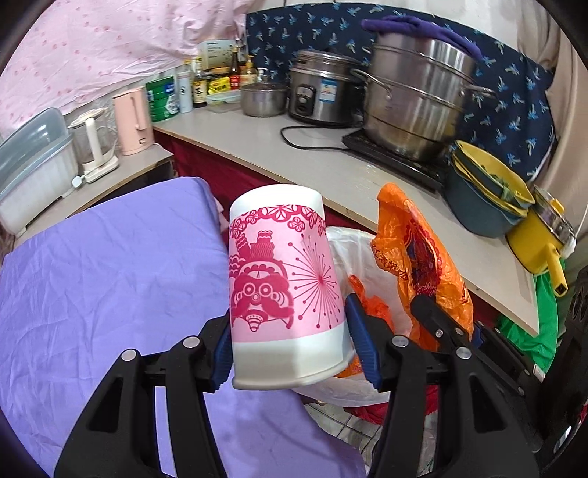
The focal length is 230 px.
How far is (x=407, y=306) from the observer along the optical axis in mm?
170

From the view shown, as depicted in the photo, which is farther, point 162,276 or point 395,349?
point 162,276

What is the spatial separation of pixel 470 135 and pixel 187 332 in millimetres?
981

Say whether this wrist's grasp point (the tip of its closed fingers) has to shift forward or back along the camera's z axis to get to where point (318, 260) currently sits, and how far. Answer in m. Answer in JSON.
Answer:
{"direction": "back", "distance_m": 0.036}

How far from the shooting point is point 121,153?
0.626 meters

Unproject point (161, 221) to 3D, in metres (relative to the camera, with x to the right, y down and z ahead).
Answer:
(-0.255, -0.033, 0.377)

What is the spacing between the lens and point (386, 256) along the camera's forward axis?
180mm

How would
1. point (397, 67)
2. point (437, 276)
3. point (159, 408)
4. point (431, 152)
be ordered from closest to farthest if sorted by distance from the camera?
point (437, 276) < point (159, 408) < point (397, 67) < point (431, 152)

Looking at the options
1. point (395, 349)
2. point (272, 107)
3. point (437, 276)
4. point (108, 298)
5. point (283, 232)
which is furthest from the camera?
point (272, 107)

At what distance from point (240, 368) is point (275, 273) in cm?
4.1

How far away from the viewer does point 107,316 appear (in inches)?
9.13

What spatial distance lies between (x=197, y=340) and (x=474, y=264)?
0.447 metres

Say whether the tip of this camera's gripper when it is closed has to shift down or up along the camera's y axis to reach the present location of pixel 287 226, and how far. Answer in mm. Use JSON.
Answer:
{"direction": "up", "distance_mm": 40}

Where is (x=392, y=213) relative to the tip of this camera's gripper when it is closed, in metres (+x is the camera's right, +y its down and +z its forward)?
(0.080, -0.055, 0.042)

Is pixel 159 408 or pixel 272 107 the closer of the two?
pixel 159 408

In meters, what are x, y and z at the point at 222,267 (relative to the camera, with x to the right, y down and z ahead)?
(-0.109, 0.044, 0.326)

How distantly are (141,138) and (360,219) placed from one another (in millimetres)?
788

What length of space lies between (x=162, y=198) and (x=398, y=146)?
55.2cm

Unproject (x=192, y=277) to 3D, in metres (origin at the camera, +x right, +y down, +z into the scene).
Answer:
(-0.151, 0.057, 0.306)

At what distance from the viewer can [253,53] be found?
0.895 metres

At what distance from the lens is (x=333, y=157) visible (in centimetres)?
52.7

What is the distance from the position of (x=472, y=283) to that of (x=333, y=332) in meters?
0.353

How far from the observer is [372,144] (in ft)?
1.688

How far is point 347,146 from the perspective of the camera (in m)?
0.530

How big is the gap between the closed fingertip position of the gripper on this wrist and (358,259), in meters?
0.282

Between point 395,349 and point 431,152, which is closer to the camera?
point 395,349

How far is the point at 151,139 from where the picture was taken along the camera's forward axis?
67.5 cm
